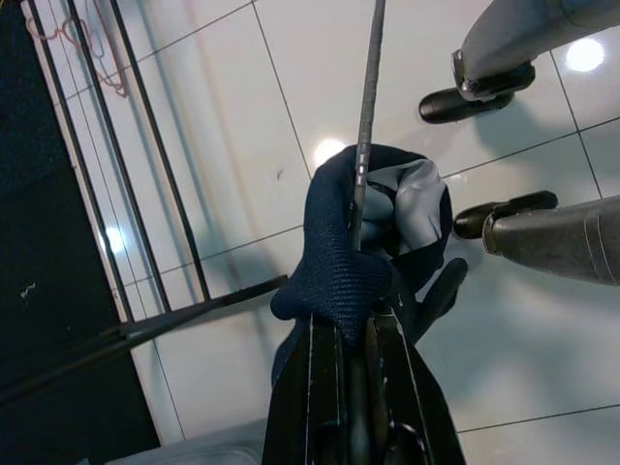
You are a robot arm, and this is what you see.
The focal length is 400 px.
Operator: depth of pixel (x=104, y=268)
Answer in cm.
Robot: roughly 102.2cm
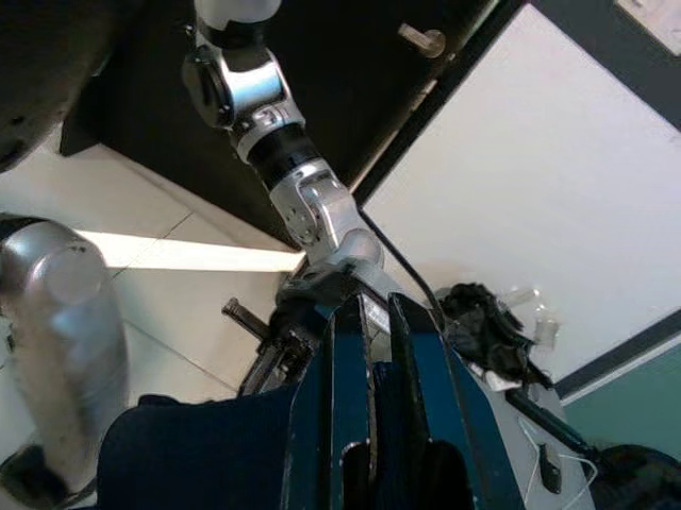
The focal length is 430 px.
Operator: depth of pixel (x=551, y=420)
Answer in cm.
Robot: roughly 103.9cm
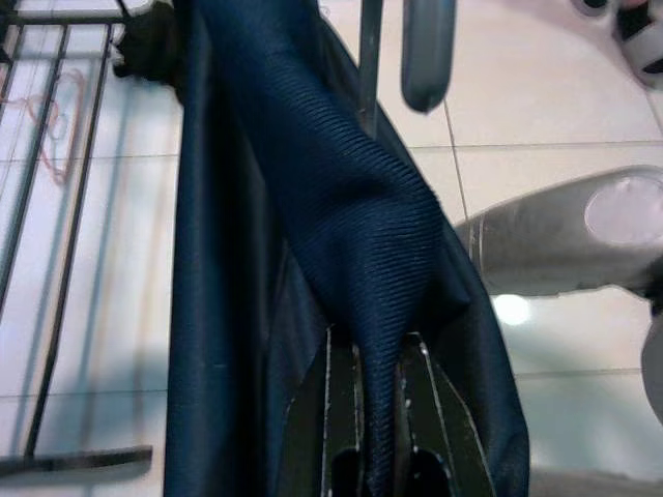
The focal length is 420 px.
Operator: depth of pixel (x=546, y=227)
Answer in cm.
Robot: roughly 34.1cm
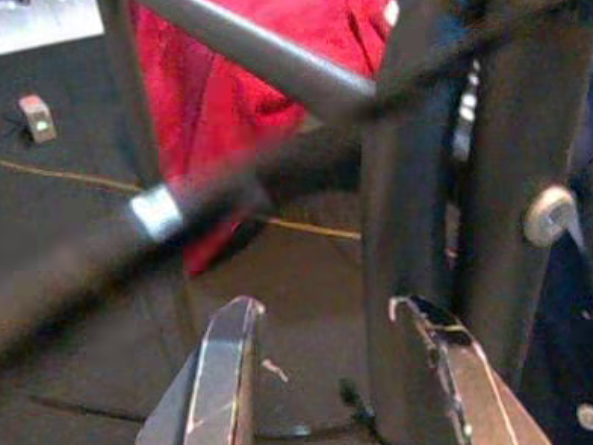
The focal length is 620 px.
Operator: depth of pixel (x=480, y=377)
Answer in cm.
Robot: roughly 8.5cm
